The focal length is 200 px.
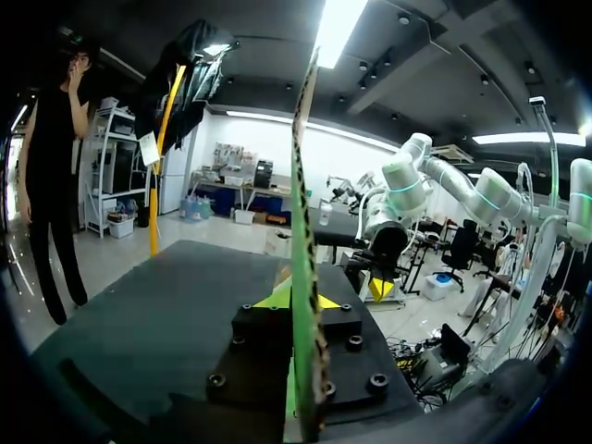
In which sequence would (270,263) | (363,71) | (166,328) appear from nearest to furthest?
(166,328) < (270,263) < (363,71)

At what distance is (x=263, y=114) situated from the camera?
13.907 feet

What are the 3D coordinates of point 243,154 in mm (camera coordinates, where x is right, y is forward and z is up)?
(-1379, 4704, 1619)

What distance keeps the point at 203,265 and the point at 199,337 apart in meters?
0.310

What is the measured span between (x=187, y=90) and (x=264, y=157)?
3993 millimetres

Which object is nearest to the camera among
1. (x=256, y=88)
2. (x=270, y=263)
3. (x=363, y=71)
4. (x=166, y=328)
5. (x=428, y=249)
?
(x=166, y=328)

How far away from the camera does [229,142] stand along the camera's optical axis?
4.647 meters

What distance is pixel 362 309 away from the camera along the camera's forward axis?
0.482 m

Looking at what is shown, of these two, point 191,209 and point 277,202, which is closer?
point 191,209

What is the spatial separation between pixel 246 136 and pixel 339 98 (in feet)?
8.379

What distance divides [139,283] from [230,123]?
203.77 inches

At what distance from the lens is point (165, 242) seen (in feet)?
7.384

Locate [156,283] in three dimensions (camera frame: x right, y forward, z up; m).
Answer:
(-0.365, 0.390, -0.173)

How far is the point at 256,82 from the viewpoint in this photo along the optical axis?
3893 mm

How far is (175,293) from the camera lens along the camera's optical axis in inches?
15.07

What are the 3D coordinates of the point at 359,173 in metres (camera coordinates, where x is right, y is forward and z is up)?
(1.646, 4.944, 1.165)

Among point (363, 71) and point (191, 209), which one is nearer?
point (363, 71)

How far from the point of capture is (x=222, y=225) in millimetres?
3621

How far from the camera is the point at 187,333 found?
0.916 feet

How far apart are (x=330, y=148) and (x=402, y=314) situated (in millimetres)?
4244

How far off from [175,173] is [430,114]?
581.7 cm

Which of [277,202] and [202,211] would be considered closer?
[202,211]

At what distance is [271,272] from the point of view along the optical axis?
62.3cm
